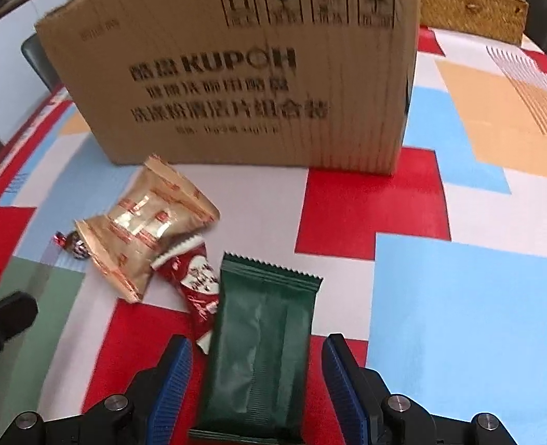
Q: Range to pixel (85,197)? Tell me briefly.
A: 24.6cm.
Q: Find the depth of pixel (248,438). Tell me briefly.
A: Approximately 11.5cm.
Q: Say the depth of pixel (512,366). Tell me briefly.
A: Estimated at 12.6cm.
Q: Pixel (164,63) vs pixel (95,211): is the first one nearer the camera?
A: Yes.
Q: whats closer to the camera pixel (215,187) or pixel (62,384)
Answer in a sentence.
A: Pixel (62,384) is closer to the camera.
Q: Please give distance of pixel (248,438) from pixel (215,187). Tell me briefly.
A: Just about 16.5cm.
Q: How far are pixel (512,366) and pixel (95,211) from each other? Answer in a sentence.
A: They're about 30.9cm apart.
